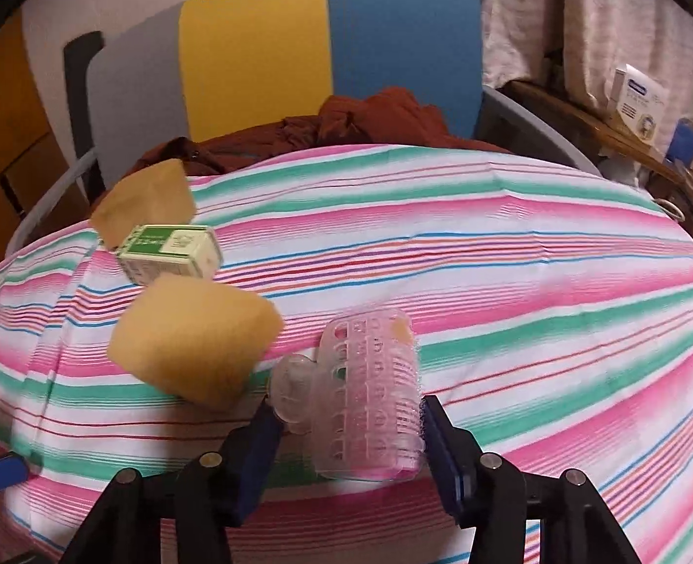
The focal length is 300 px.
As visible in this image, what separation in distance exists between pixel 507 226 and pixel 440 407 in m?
0.161

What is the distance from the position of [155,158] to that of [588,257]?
617 mm

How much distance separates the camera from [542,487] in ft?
0.181

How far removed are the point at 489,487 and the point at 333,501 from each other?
6.7 cm

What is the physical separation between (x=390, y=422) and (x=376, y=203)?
164 millimetres

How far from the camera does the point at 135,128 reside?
0.622m

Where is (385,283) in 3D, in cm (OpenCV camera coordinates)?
(2.2, 0.1, 17.1)

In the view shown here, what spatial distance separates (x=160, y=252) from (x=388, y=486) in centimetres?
17.1

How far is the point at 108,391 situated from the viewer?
0.405 ft

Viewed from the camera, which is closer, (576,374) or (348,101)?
(576,374)

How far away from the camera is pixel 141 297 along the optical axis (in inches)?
4.91

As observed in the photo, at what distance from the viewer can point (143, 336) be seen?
0.111m

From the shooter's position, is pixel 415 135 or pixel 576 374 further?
pixel 415 135

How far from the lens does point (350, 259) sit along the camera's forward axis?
0.184 m

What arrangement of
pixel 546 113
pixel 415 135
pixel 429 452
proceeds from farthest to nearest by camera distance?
pixel 546 113 > pixel 415 135 > pixel 429 452

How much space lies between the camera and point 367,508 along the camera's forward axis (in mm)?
94

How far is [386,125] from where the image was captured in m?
0.266

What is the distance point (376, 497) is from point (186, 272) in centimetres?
14.9

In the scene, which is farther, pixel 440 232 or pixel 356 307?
pixel 440 232

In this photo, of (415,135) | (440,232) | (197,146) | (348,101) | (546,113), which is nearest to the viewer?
(440,232)

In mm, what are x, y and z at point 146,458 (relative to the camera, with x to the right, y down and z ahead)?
(-96, 79, 102)

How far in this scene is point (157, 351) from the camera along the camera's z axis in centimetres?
10.8

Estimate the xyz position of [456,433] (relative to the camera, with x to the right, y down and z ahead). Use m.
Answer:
(0.036, 0.048, 0.084)
